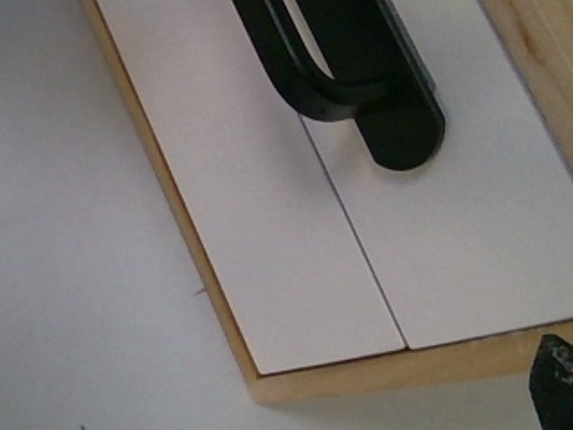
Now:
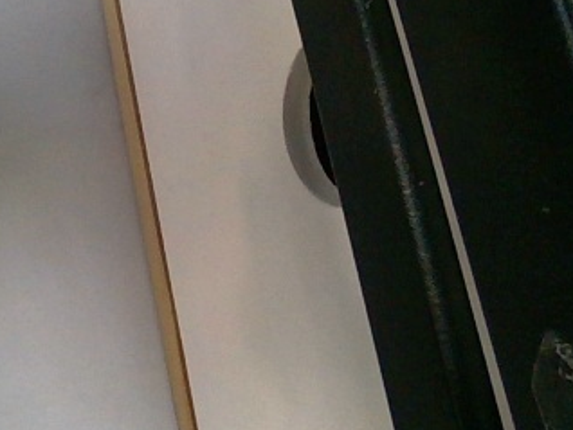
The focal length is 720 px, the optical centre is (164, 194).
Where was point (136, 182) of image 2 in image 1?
[103, 47]
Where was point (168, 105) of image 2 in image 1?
out of view
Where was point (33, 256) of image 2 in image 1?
[44, 106]
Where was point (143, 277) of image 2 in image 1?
[122, 110]
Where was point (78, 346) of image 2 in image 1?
[88, 159]
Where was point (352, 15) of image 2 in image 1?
out of view
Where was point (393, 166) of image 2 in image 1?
out of view
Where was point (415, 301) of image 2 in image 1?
out of view
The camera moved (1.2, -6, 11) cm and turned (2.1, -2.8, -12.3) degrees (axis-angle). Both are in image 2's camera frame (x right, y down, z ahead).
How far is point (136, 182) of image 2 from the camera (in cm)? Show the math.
In image 1: (103, 47)
Lens distortion: small
Without the rotation = (103, 47) rotated by (-2.1, 2.8, 12.3) degrees = (168, 69)
Shift in y = 69 - 182 = -113 px
Pixels from centre = 69 - 194 = -125 px
Depth = (focal length · move down - pixels from centre · move ahead) / shift = (720 · (-6) - (-125) · 11) / (-113) = (-4320 - (-1375)) / (-113) = -2945 / (-113) = 26.1 cm
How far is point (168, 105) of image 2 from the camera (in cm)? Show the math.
In image 1: out of view, so can't triangulate
Depth ≈ 23.1 cm
